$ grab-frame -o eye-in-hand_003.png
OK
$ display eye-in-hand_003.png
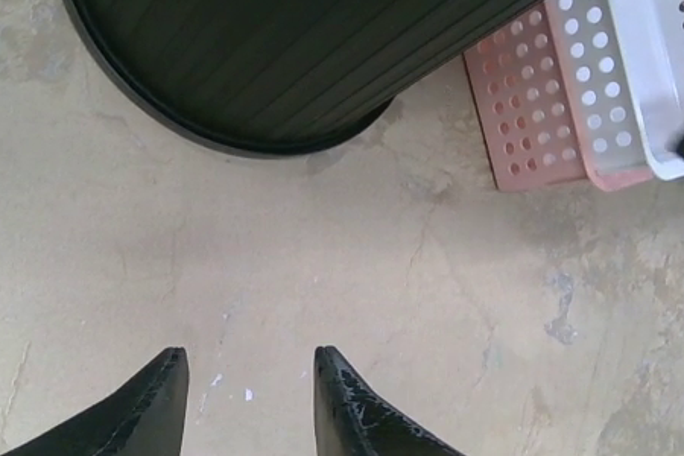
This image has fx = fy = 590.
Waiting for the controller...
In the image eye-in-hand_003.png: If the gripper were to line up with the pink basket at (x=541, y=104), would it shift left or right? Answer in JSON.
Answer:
{"result": "right"}
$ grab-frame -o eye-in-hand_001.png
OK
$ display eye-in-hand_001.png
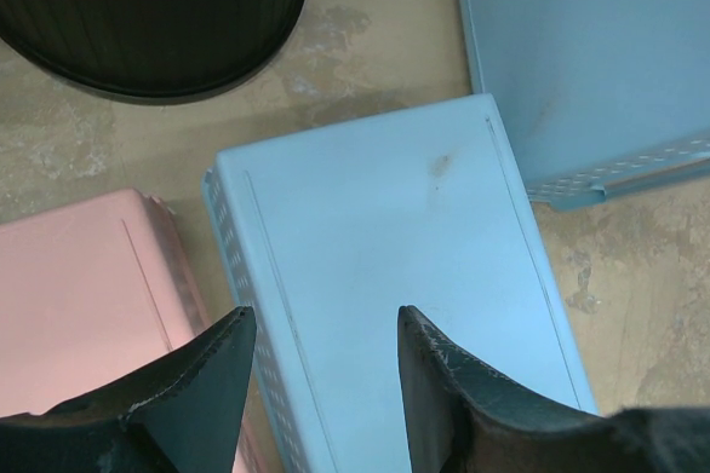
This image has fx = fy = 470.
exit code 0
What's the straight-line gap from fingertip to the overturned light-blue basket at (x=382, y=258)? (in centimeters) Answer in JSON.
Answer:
{"result_cm": 13.5}
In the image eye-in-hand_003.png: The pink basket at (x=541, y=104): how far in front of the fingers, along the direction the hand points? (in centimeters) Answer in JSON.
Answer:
{"result_cm": 25.0}
